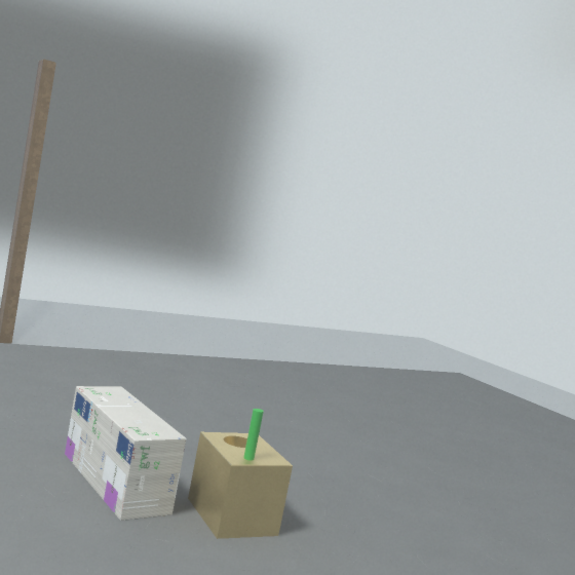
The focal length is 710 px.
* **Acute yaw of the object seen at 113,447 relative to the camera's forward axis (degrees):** 37 deg
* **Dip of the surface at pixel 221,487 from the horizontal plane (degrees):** 89 deg
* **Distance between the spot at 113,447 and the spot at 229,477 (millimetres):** 107 mm
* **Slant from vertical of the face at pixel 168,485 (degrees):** 0 deg
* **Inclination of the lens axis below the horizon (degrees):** 6 deg
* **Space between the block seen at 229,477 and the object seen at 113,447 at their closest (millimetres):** 26 mm
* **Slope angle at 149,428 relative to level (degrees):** 0 deg
